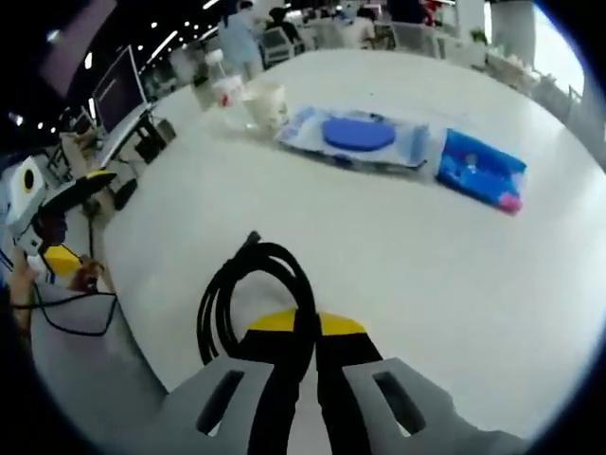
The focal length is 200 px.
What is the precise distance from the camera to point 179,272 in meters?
0.211

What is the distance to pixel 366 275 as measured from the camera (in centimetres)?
16.4

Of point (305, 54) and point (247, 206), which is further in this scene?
point (305, 54)

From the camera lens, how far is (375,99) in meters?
0.321

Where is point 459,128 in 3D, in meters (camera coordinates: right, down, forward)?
(0.255, -0.159, 0.236)

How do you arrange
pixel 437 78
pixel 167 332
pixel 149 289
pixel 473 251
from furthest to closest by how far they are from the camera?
pixel 437 78 → pixel 149 289 → pixel 167 332 → pixel 473 251

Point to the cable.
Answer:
(254, 289)

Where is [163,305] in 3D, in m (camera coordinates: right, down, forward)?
(-0.181, 0.103, 0.190)

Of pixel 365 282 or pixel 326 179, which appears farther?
pixel 326 179

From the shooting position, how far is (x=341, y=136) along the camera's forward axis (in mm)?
252

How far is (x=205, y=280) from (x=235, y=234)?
6.3 cm

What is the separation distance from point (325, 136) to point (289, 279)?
209 mm

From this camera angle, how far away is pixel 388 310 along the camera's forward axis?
14.4cm

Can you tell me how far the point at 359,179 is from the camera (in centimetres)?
22.1

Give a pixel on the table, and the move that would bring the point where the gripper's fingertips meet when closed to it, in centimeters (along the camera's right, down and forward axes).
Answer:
(454, 275), offset (12.2, -0.9, 1.3)

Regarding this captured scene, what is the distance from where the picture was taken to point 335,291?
164mm

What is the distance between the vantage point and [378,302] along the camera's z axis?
5.89 inches

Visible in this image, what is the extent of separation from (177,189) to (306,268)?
0.289m

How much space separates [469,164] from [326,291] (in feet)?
0.734
